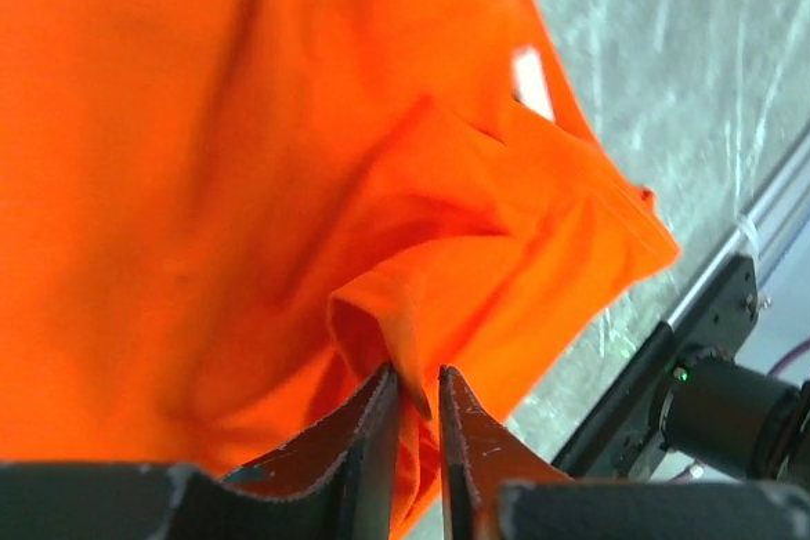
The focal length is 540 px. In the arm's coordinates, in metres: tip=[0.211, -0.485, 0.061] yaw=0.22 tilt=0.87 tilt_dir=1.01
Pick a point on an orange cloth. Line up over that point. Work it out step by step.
Orange cloth: at (278, 184)
Going straight down, the gripper lands at: (413, 372)
Error right in the image ≈ -0.026 m
Error up in the image ≈ 0.051 m
Image right, in the arm's axes = (cos(yaw), sin(yaw)) = (cos(0.22), sin(0.22)) = (0.976, 0.218)
Image up, in the arm's axes = (-sin(yaw), cos(yaw)) = (-0.218, 0.976)
Move = error right × image right + error up × image up = -0.026 × (0.976, 0.218) + 0.051 × (-0.218, 0.976) = (-0.036, 0.044) m
New position = tip + move = (0.211, -0.485) + (-0.036, 0.044) = (0.175, -0.441) m
Length of the move = √((-0.036)² + 0.044²) = 0.057 m
Lined up before the move (within 0.02 m)? 0.057 ≥ 0.02, so no
